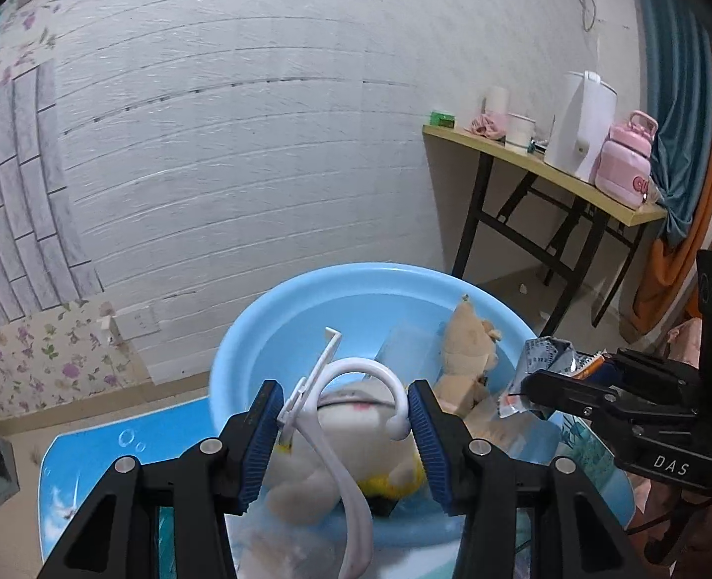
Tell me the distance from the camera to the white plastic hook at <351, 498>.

9.4 cm

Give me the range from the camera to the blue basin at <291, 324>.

26.9 cm

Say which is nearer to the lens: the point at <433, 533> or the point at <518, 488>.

the point at <518, 488>

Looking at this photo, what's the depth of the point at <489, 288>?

136.1 cm

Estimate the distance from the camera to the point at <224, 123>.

52.5 cm

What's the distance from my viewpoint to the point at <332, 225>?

80.0 cm

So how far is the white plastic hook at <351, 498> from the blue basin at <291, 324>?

19.0 cm

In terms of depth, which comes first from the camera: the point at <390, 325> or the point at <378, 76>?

the point at <390, 325>

